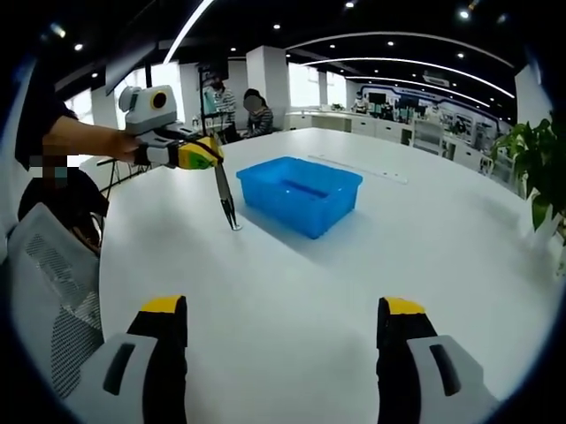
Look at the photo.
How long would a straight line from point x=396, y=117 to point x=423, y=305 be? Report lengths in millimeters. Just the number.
5668
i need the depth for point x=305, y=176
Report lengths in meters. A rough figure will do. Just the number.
0.34
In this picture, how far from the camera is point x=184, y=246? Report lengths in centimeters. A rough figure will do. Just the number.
22
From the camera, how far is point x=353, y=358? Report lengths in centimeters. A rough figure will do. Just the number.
10
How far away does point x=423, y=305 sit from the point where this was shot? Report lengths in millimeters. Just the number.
129
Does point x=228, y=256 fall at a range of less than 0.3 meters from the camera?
Yes.
